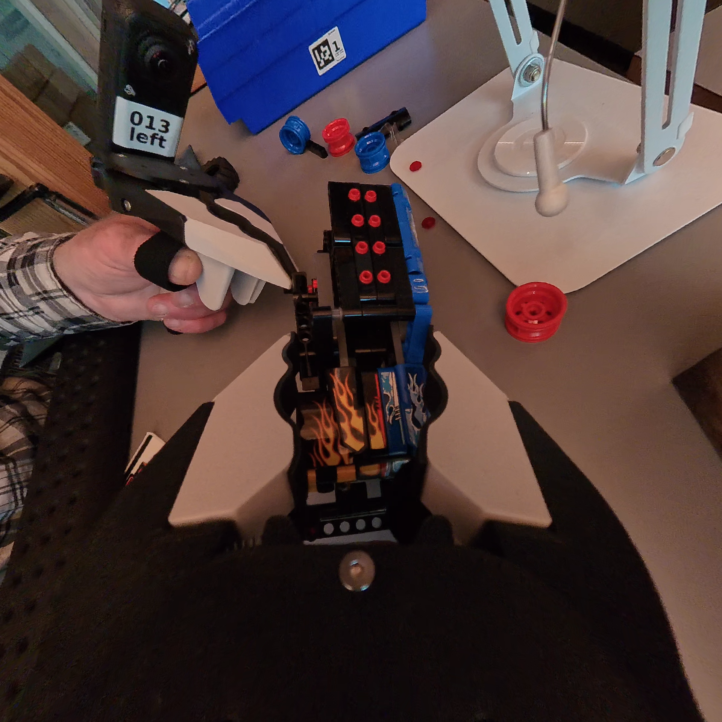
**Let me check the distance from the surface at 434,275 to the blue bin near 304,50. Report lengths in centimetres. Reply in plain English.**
Estimated: 36.0 centimeters.

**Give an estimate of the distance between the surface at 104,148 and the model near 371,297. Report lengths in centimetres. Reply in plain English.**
It's about 22.3 centimeters.

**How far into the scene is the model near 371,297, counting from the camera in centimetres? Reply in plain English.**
Looks like 13.2 centimeters.

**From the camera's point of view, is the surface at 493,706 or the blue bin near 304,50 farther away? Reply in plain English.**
Probably the blue bin near 304,50.

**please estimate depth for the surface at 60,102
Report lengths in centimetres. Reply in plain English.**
About 307.4 centimeters.

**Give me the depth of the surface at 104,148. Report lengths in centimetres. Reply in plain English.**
Approximately 20.4 centimeters.

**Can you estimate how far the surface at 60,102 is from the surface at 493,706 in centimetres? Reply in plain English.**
It comes to 506.9 centimeters.

